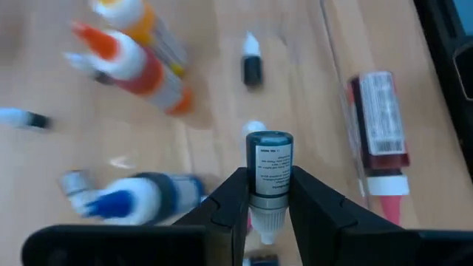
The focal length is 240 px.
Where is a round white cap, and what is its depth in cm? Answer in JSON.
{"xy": [126, 66], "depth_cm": 15.3}
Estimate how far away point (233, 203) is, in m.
0.071
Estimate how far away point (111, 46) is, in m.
0.145
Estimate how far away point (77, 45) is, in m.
0.282
